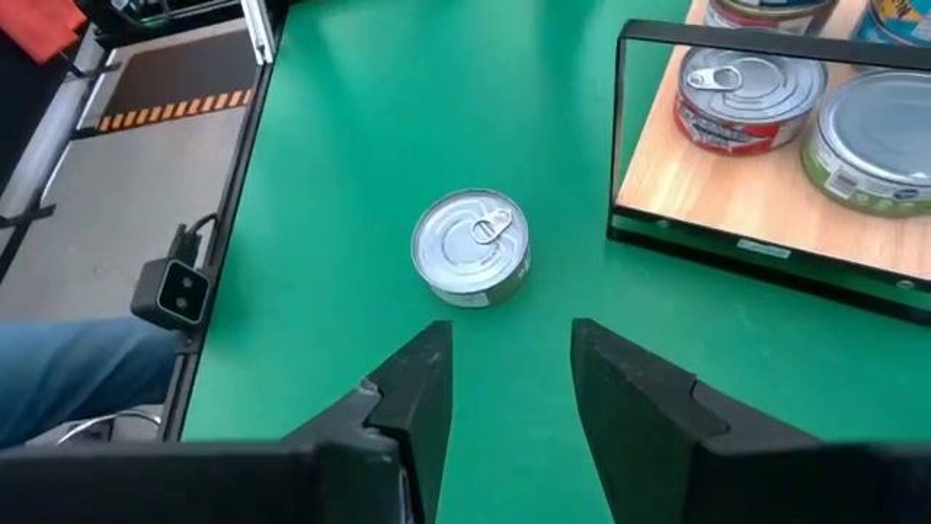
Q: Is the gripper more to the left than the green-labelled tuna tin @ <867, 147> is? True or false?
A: True
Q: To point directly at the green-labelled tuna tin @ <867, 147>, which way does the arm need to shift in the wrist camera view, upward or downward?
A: Up from the camera's view.
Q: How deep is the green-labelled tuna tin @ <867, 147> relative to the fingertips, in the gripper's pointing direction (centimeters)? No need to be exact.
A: 17 cm ahead.
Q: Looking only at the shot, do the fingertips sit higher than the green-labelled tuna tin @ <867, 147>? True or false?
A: False.
